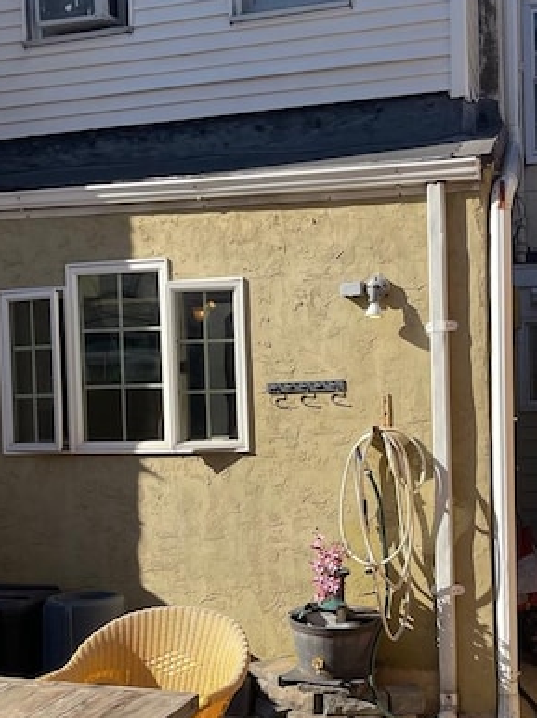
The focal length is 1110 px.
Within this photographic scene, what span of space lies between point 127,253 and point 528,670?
3.83 metres

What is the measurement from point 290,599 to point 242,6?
168 inches

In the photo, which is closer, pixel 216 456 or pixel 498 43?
pixel 216 456

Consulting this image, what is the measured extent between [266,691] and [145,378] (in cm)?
215

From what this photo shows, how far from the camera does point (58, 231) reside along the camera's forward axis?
7.39 metres

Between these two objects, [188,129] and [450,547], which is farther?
[188,129]

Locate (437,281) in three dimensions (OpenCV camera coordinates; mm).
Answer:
(983, -444, 6438)

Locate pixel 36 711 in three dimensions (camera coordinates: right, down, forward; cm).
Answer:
(-80, 121, 380)

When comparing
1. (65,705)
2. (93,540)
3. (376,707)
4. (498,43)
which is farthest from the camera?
(498,43)

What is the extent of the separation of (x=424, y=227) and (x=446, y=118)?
4.18 ft

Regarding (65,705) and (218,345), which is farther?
(218,345)

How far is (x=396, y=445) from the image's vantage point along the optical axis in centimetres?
650

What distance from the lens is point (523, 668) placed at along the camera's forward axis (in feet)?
24.1

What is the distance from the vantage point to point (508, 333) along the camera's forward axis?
6.43 meters

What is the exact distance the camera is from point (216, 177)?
22.6 ft

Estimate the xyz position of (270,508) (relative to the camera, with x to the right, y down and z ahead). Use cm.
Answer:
(1, 93, 683)

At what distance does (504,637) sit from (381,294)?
6.97 ft

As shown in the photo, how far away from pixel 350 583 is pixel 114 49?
4333mm

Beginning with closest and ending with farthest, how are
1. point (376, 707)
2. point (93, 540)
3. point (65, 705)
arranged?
point (65, 705) → point (376, 707) → point (93, 540)

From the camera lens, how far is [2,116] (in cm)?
871

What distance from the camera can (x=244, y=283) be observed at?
692 centimetres

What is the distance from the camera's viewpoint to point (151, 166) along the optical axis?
7.80 metres

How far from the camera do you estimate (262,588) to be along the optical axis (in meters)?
6.84
